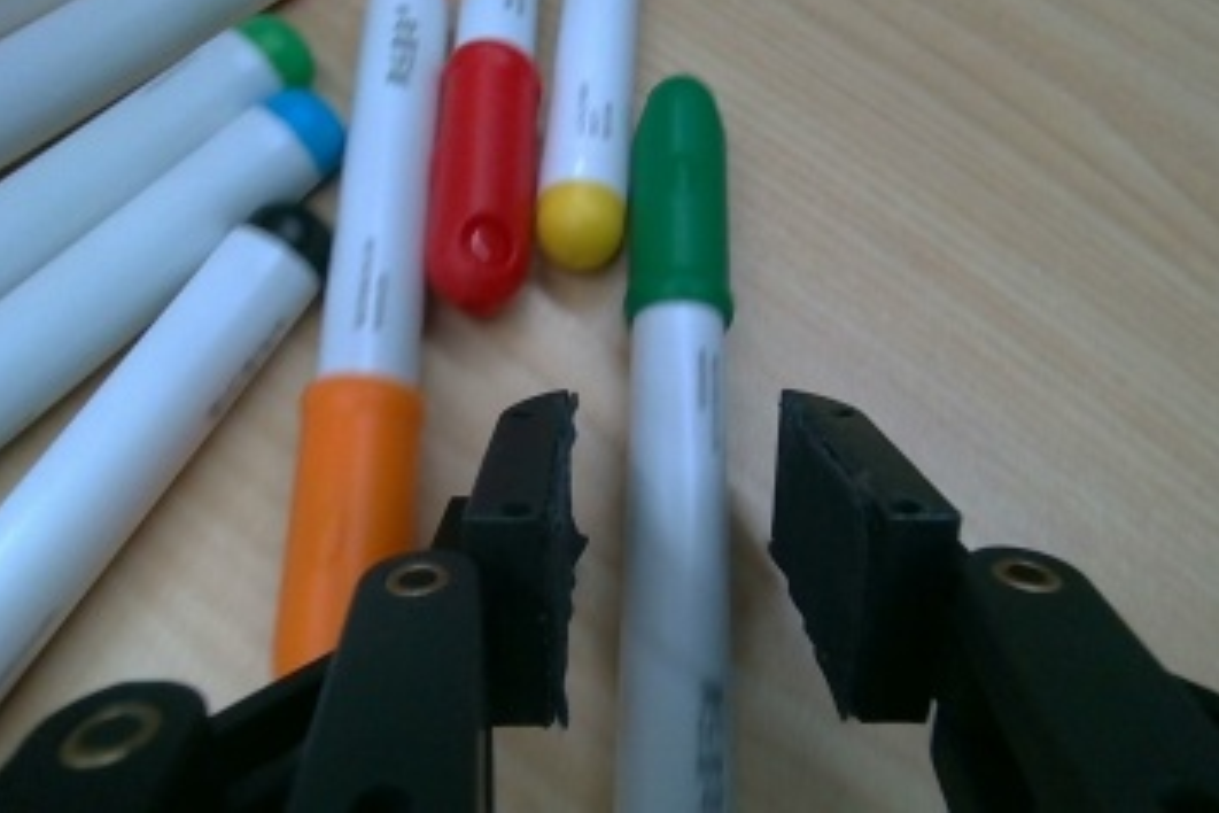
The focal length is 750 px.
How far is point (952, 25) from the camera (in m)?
0.158
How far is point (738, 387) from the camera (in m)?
0.124
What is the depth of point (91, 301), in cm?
10.9
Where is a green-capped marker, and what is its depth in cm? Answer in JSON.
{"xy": [676, 201], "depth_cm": 12.0}
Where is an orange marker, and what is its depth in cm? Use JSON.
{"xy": [352, 521], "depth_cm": 9.6}
